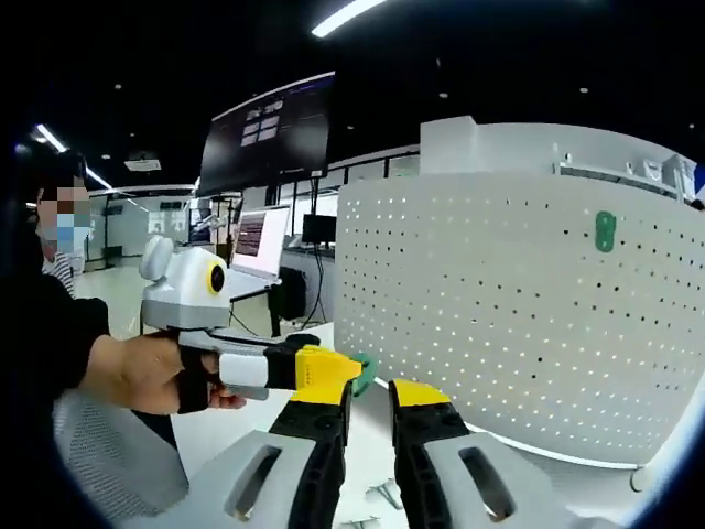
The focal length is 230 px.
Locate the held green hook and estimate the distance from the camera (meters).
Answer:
(366, 373), 0.159 meters

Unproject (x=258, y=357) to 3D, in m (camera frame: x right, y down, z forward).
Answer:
(-0.064, 0.053, 0.125)

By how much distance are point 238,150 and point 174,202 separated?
18.100 ft

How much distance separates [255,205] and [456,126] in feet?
13.017

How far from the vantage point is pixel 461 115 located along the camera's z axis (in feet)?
7.452

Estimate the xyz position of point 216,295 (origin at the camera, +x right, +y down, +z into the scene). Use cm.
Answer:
(-12.0, 2.1, 16.2)

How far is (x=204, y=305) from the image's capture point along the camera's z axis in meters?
0.145

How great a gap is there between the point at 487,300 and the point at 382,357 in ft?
0.719

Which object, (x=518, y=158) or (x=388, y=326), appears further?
(x=518, y=158)

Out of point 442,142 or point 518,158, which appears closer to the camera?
point 518,158

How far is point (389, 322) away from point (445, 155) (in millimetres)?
2779

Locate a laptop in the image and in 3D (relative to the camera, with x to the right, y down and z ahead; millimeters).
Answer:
(259, 237), at (-369, -115, 758)

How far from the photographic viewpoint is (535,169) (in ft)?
6.177

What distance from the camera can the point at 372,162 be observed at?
4.190 meters

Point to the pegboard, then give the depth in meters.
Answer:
[518, 298], 0.233 meters

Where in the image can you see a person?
(66,331)

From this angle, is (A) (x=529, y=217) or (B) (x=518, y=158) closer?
(A) (x=529, y=217)

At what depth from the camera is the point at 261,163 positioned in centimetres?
61.5

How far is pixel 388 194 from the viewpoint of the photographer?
36.3 centimetres

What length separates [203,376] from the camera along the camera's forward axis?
119 mm

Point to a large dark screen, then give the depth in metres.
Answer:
(270,132), 0.591 metres

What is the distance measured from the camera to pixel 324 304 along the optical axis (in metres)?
2.446
